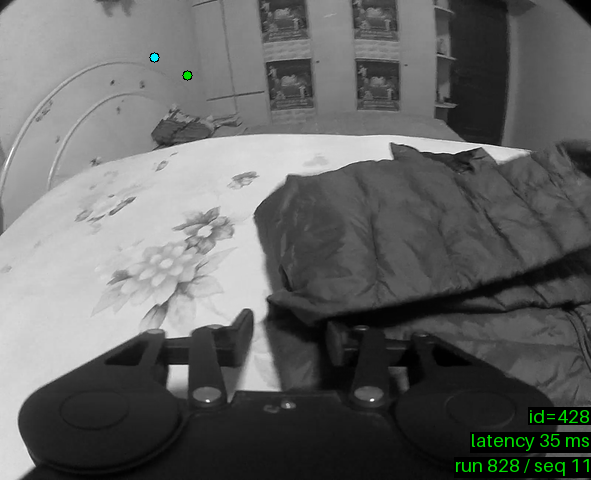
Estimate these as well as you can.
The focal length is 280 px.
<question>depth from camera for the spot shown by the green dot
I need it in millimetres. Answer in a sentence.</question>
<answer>It's about 1755 millimeters away.</answer>
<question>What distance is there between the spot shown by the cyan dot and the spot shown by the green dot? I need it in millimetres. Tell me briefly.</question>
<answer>Just about 476 millimeters.</answer>
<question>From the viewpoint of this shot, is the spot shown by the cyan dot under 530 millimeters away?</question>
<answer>No</answer>
